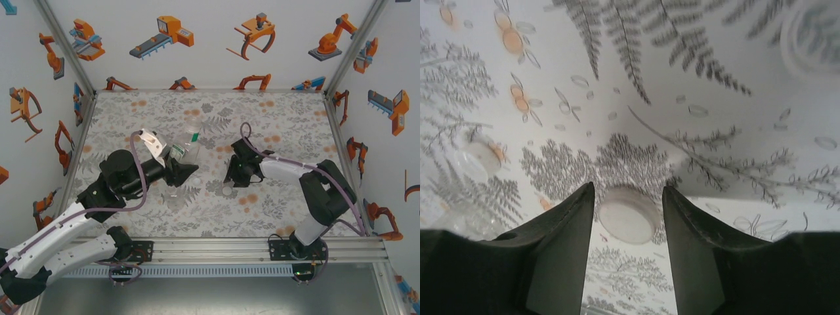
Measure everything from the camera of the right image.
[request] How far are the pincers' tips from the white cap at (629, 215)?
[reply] 0.7 inches
